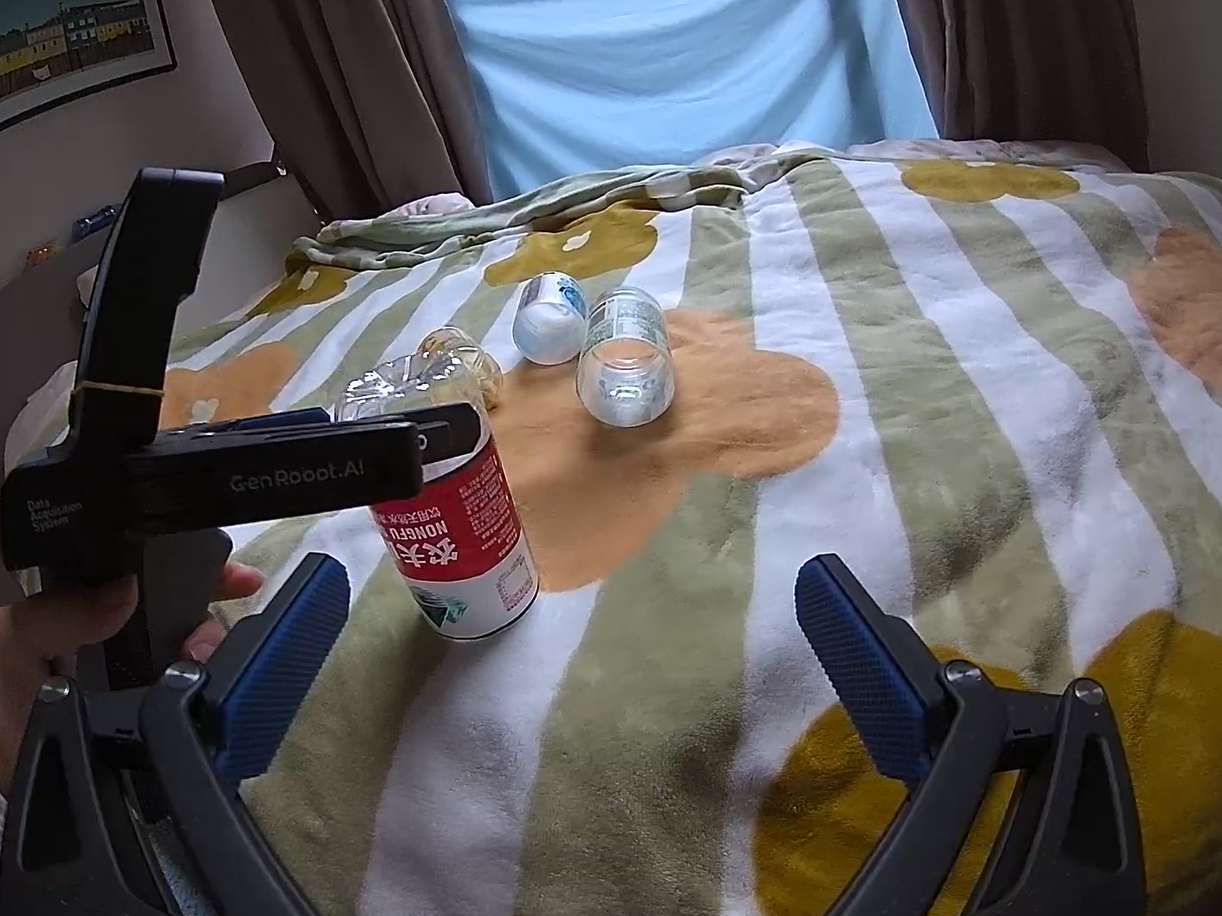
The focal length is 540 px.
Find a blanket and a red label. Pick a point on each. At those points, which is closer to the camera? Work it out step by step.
Blanket: at (984, 378), depth: about 25.3 cm
Red label: at (445, 535), depth: about 20.8 cm
Depths: 20.8 < 25.3
Closer: red label
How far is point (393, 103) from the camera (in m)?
1.009
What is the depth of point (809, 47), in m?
0.890
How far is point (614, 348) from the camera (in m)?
0.320
